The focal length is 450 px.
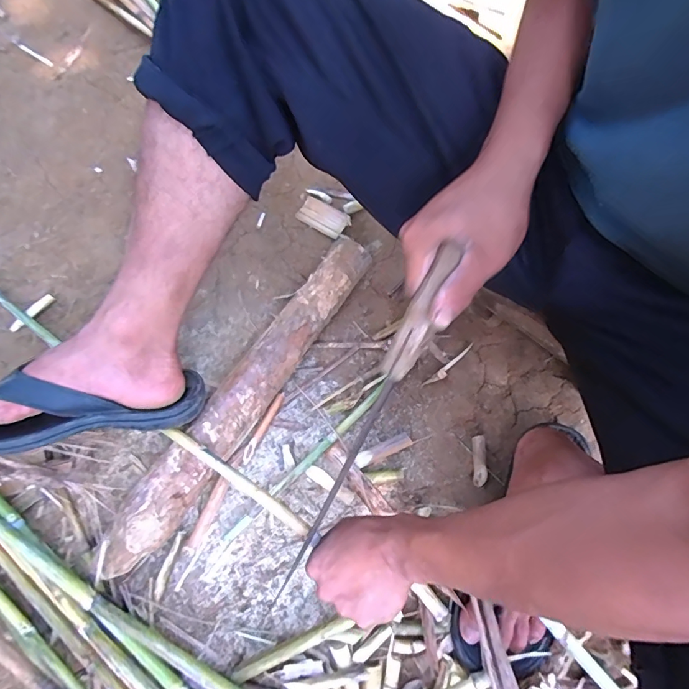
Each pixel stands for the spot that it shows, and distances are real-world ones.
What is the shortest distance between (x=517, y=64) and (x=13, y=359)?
70.7 cm

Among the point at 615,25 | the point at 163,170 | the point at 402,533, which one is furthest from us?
the point at 163,170

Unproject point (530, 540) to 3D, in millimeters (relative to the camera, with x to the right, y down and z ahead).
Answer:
(110, 116, 265)

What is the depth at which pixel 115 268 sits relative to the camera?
2.242 ft

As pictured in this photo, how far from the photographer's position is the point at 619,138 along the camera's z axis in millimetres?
263

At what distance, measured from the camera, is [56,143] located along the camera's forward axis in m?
0.797

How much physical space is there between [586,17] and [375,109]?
174 millimetres

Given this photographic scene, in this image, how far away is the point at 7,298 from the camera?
2.142 ft

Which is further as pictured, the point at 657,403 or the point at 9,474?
the point at 9,474

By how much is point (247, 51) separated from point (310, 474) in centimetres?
44.9

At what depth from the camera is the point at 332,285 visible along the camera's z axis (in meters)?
0.613

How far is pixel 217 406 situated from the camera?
54.0 cm

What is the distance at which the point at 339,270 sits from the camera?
621mm

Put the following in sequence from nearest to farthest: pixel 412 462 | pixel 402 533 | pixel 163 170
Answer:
pixel 402 533, pixel 163 170, pixel 412 462

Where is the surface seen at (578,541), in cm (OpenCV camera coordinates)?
(12.5, 10.5, 24.0)

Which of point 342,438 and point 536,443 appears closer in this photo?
point 536,443

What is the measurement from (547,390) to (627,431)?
0.212 m

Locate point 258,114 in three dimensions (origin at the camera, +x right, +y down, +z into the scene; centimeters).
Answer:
(-8.4, -22.6, 44.1)

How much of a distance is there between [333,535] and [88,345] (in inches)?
12.47

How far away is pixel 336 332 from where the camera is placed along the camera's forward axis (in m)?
0.643

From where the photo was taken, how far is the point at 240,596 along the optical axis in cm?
50.8

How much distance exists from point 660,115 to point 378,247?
1.602 ft
